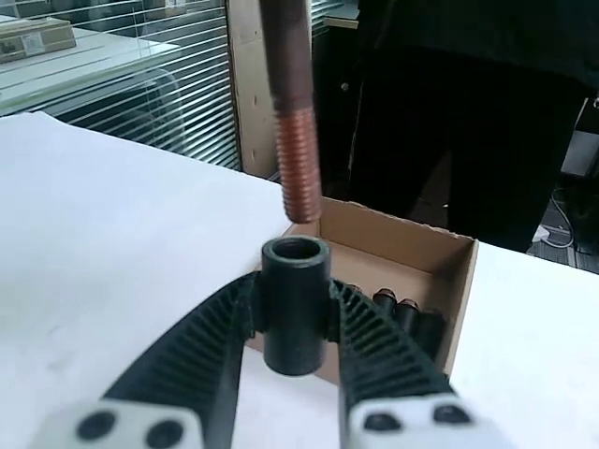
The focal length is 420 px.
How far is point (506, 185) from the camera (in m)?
0.78
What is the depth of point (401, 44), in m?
0.69
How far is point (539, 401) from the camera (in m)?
0.30
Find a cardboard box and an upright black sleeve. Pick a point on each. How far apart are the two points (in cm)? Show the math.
Cardboard box: at (449, 255), depth ≈ 38.7 cm
Upright black sleeve: at (295, 310), depth ≈ 12.6 cm
Offset in the image plane ≈ 13.4 cm
Depth offset = 38.7 − 12.6 = 26.1 cm
Total distance = √(offset in the image plane² + depth offset²) = √(13.4² + 26.1²) = 29.3 cm
